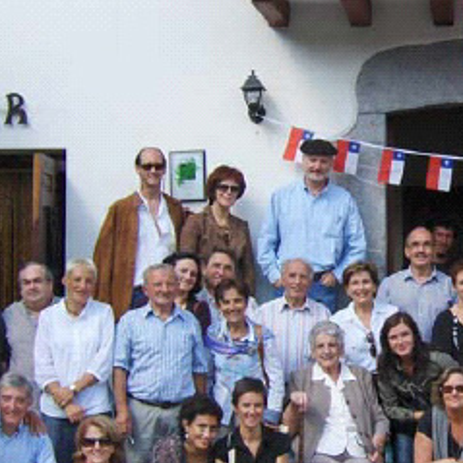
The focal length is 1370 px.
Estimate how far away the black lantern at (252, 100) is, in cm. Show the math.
Opposite edges: (249, 74), (262, 123)
True size ≈ 28.9 cm
Size in pixels = sqrt((262 - 249)^2 + (123 - 74)^2) = 51 px
Distance = focal length * true size / size in pixels = 1370 * 28.9 / 51 = 776.3 cm
